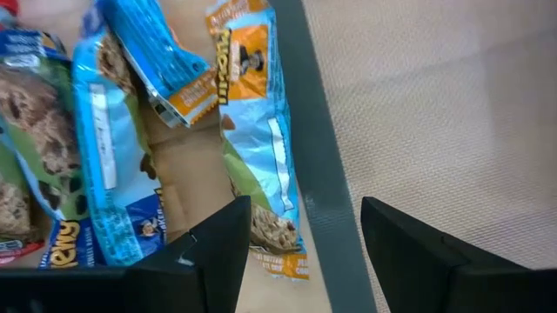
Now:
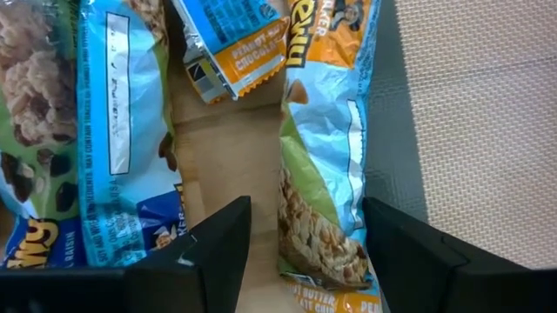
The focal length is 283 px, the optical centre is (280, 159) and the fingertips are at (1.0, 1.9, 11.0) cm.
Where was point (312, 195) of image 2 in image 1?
[251, 191]
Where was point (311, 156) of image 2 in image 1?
[246, 164]
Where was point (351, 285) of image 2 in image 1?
[286, 249]
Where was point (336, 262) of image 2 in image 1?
[273, 234]
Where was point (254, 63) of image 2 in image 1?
[197, 100]
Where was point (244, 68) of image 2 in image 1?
[191, 104]
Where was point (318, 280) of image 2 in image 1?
[267, 248]
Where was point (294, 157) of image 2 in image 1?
[234, 167]
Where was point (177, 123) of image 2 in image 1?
[153, 143]
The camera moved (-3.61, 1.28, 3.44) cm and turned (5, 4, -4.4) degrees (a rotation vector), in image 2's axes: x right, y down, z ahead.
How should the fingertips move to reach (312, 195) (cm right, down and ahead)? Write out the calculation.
Same point in image 1: (251, 191)
Lens distortion: small
Without the rotation = (251, 191) rotated by (-5, -4, 4.4) degrees = (227, 214)
Disparity in x = 227 - 312 = -85 px
Pixels from centre = 227 - 280 = -53 px
Depth = (focal length · move right - pixels from centre · move ahead) / disparity = (283 · (-3.61) - (-53) · 3.44) / (-85) = (-1021.63 - (-182.32)) / (-85) = -839.31 / (-85) = 9.9 cm
Right of the camera = (x - centre x) · depth / focal length = (312 - 280) · 9.9 / 283 = 1.1 cm
Down from the camera = (y - centre y) · depth / focal length = (195 - 159) · 9.9 / 283 = 1.3 cm
Offset = (right, down, depth) - fingertips = (1.1, 1.3, 9.9) - (1.0, 1.9, 11.0) = (0.1, -0.6, -1.1) cm
If I closed now, would that point be between the fingertips? yes
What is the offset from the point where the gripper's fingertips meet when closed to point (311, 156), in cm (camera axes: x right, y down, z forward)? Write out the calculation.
Same point in image 1: (246, 164)
Lens distortion: small
Without the rotation = (246, 164) rotated by (-5, -4, 4.4) degrees = (224, 186)
Disparity in x = 224 - 311 = -87 px
Pixels from centre = 224 - 280 = -56 px
Depth = (focal length · move right - pixels from centre · move ahead) / disparity = (283 · (-3.61) - (-56) · 3.44) / (-87) = (-1021.63 - (-192.64)) / (-87) = -828.99 / (-87) = 9.5 cm
Right of the camera = (x - centre x) · depth / focal length = (311 - 280) · 9.5 / 283 = 1.0 cm
Down from the camera = (y - centre y) · depth / focal length = (156 - 159) · 9.5 / 283 = -0.1 cm
Offset = (right, down, depth) - fingertips = (1.0, -0.1, 9.5) - (1.0, 1.9, 11.0) = (0.0, -2.0, -1.5) cm
If I closed now, would that point be between the fingertips? no
